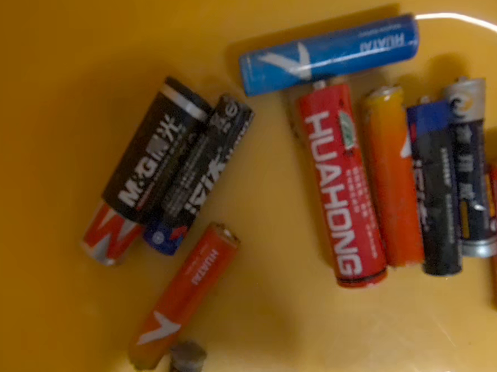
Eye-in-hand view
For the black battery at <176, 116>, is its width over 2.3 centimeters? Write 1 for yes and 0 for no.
0
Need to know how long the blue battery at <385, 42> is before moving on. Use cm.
Probably 4.0 centimeters.
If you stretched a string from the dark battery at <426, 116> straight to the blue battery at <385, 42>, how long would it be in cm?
Straight line: 1.9 centimeters.
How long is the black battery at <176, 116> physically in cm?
I make the black battery at <176, 116> about 3.3 centimeters.
